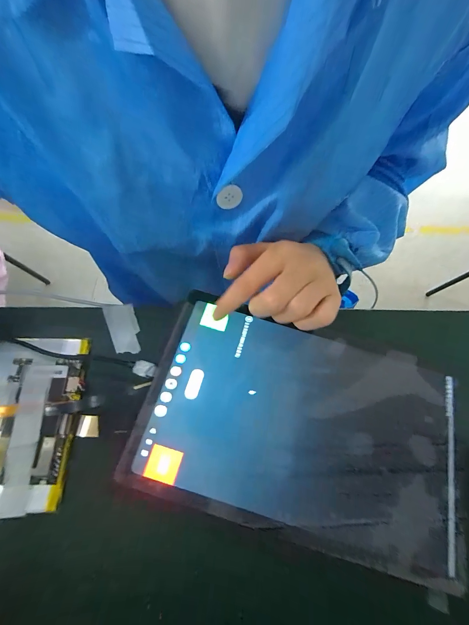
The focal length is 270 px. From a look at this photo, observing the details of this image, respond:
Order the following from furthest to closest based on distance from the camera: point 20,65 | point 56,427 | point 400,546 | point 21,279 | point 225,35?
1. point 21,279
2. point 56,427
3. point 400,546
4. point 20,65
5. point 225,35

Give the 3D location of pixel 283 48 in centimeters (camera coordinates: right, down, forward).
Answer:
(2.4, -13.0, 13.0)

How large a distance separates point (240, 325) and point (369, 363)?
0.366 ft

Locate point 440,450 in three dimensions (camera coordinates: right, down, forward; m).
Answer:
(0.156, 0.104, 0.197)

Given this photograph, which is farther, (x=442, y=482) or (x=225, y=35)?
(x=442, y=482)

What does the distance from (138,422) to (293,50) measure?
24.2cm

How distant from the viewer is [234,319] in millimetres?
228

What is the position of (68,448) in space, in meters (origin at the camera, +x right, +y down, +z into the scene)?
(-0.131, 0.107, 0.213)

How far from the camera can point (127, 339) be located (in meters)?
0.246

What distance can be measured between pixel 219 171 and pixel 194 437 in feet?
0.619

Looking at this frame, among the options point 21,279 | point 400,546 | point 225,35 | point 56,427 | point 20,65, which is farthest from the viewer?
point 21,279

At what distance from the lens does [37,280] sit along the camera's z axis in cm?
103.0

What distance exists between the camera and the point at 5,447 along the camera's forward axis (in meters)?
0.207

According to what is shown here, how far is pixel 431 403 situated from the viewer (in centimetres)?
21.0

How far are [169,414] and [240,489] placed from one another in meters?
0.073

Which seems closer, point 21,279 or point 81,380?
point 81,380

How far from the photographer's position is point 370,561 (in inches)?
6.82

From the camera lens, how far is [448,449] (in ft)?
0.650

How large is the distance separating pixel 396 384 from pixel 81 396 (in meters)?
0.260

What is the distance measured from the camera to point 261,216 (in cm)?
20.9

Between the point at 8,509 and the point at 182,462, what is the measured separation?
0.133 metres

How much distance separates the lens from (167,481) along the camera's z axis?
183 millimetres
